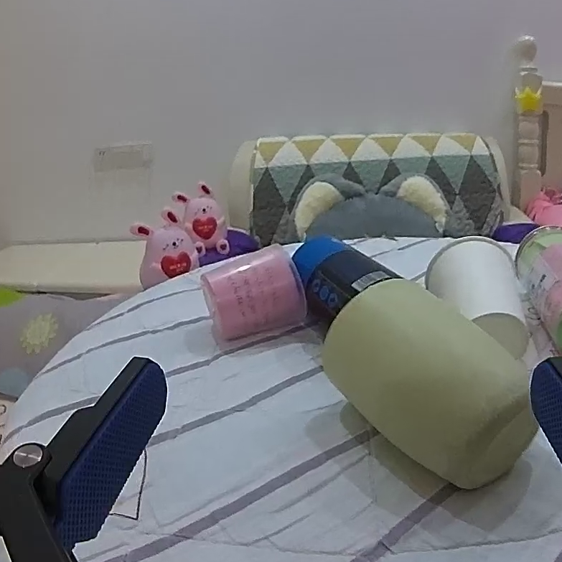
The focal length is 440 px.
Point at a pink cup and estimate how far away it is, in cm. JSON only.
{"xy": [253, 293], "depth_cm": 32.3}
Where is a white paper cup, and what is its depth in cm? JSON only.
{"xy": [472, 270], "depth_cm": 29.6}
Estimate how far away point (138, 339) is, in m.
0.323
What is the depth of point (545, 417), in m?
0.101
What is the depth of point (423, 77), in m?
1.233
